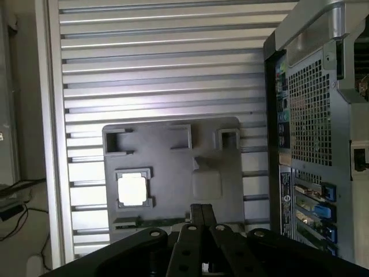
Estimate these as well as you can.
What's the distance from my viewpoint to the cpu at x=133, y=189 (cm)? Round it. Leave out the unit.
34
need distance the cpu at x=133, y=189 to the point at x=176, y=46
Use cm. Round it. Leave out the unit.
23
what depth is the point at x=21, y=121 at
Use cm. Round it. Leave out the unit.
115
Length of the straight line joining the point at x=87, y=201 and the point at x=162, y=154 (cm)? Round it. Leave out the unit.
14
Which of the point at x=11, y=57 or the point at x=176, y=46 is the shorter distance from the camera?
point at x=176, y=46
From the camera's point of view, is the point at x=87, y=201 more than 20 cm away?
Yes.
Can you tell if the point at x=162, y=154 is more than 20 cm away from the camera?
Yes.
